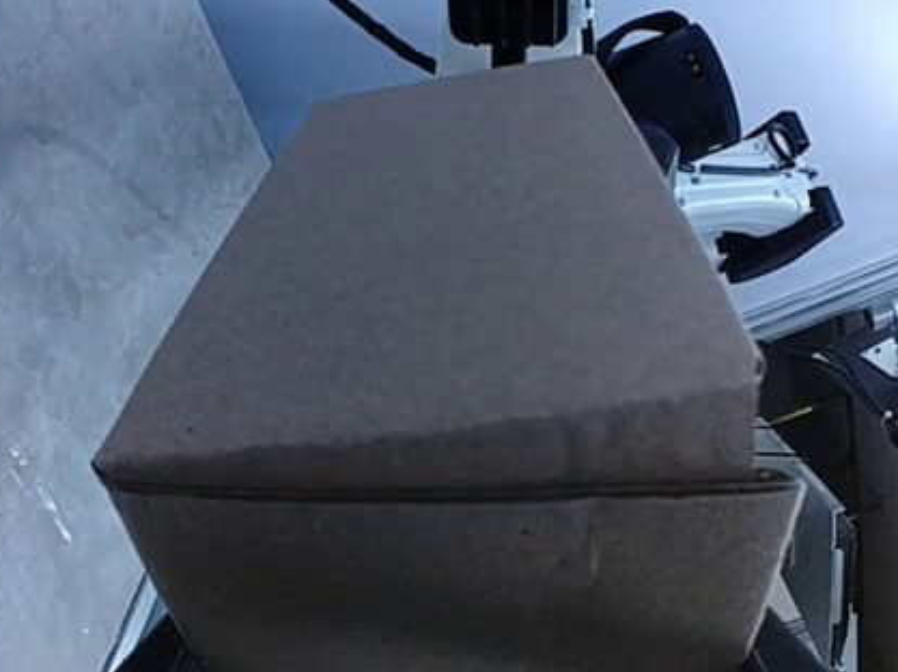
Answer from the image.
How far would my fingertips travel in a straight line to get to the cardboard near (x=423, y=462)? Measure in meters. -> The gap is 0.049m.
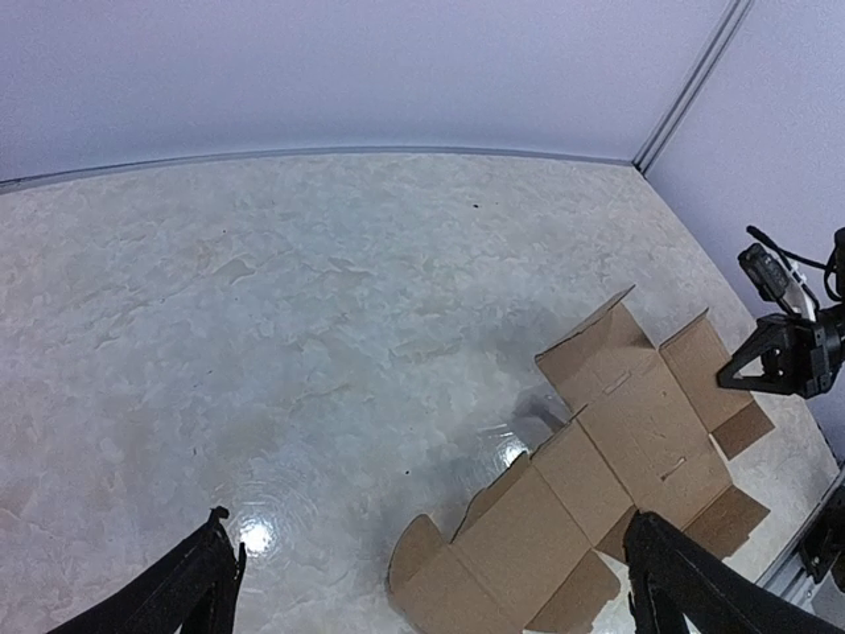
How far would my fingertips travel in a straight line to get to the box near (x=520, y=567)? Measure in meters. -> The gap is 0.270m.
